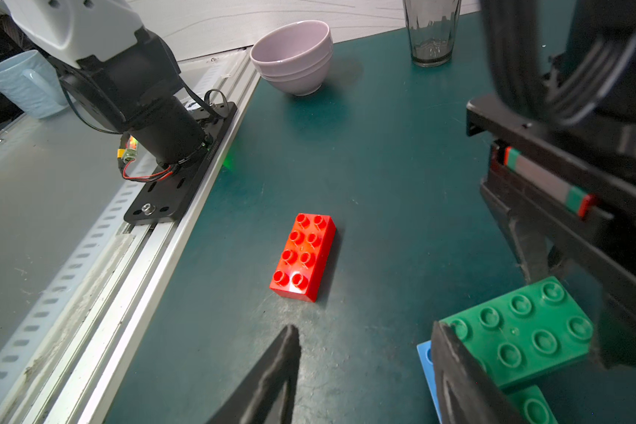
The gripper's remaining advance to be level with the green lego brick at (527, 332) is 0.019m.
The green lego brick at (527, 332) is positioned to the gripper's right.
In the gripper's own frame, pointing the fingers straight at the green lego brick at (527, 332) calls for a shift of 0.083m right and 0.020m down.
